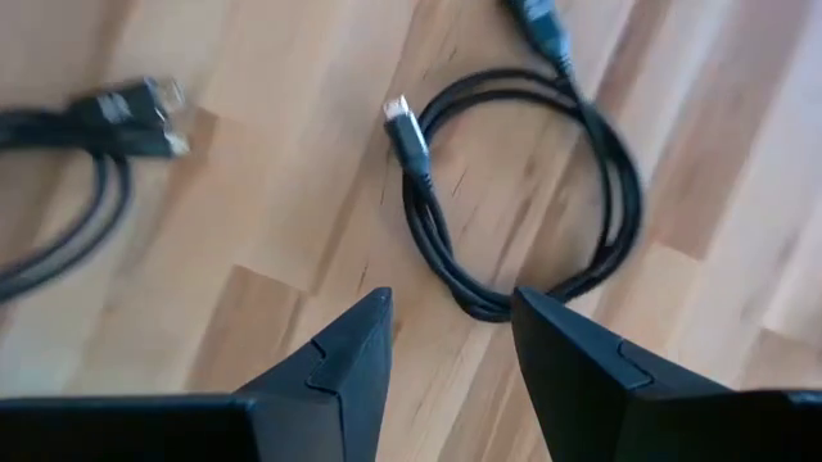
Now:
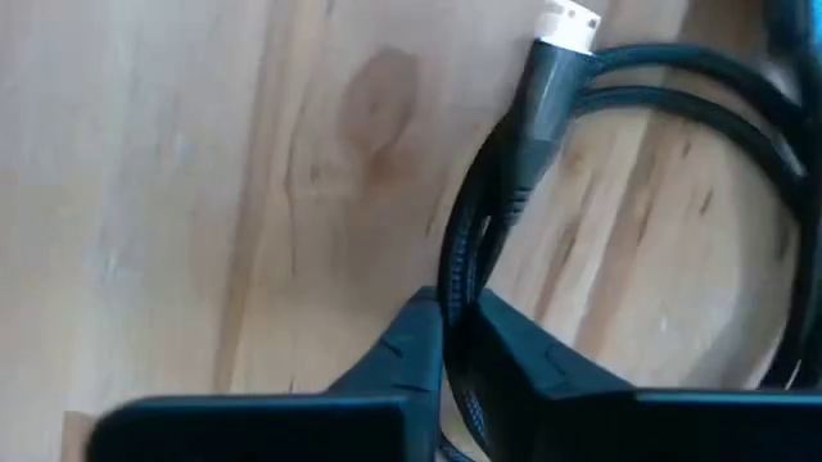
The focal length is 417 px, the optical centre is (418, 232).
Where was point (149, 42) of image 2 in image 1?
[356, 93]
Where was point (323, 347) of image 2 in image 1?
[404, 259]
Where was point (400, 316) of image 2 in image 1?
on the gripper
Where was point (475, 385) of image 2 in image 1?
on the gripper
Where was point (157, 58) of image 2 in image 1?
[357, 100]
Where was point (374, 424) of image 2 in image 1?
on the gripper
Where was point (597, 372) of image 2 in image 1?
on the gripper
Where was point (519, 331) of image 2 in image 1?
on the gripper
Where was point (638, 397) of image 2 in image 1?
on the gripper
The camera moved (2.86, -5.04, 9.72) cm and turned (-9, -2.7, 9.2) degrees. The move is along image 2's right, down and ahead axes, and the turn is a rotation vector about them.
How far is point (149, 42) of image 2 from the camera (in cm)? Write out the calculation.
Match in image 1: (356, 93)
Lens distortion: small
Corrected for the turn = (356, 93) rotated by (9, 2.7, -9.2) degrees = (344, 28)
Shift in x = 344 − 149 = 195 px
Pixels from centre = 344 − 418 = -74 px
Depth = (focal length × move right − pixels from centre × move ahead) ÷ shift = (417 × 2.86 − (-74) × 9.72) ÷ 195 = (1192.62 − (-719.28)) ÷ 195 = 1911.9 ÷ 195 = 9.8 cm
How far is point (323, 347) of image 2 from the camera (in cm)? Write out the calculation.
Match in image 1: (404, 259)
Lens distortion: small
Corrected for the turn = (404, 259) rotated by (9, 2.7, -9.2) degrees = (423, 194)
Shift in y = 194 − 347 = -153 px
Pixels from centre = 194 − 232 = -38 px
Depth = (focal length × move down − pixels from centre × move ahead) ÷ shift = (417 × (-5.04) − (-38) × 9.72) ÷ (-153) = (-2101.68 − (-369.36)) ÷ (-153) = -1732.32 ÷ (-153) = 11.3 cm
